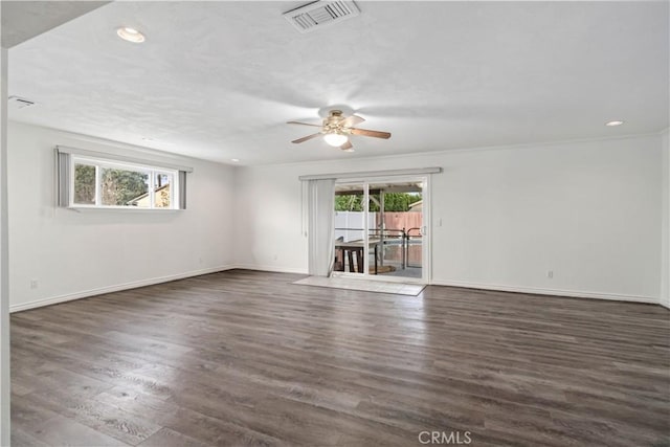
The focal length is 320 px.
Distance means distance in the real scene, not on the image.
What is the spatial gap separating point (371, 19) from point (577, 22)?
4.15 ft

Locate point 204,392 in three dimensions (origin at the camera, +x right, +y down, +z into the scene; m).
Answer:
(-0.92, 1.20, 2.24)

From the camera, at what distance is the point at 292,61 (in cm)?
244

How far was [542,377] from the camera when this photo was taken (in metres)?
2.43

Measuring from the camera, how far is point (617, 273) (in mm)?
4676

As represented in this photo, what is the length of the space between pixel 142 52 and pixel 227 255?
18.7 feet

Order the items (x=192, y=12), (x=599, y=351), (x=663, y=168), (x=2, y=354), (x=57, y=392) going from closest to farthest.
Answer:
1. (x=2, y=354)
2. (x=192, y=12)
3. (x=57, y=392)
4. (x=599, y=351)
5. (x=663, y=168)

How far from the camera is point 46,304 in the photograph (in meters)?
4.35

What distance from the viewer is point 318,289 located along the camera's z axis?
5.50 metres

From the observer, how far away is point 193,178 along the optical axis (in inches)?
258

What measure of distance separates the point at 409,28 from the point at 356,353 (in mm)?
2598

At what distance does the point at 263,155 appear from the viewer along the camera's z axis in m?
6.11

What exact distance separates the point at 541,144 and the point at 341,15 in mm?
4544

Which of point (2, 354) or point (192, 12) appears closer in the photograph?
point (2, 354)

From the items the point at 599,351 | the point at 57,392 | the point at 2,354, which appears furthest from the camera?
the point at 599,351

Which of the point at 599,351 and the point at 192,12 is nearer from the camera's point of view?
the point at 192,12

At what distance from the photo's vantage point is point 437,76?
8.82 ft

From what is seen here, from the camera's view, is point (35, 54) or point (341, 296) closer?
point (35, 54)

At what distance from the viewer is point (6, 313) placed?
1.34 m

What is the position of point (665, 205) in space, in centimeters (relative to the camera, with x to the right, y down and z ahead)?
(457, -25, 436)

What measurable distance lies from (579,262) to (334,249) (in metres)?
4.16

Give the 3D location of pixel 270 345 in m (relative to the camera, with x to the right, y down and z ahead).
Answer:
(-0.62, 1.18, 3.05)

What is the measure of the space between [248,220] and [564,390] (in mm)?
6610
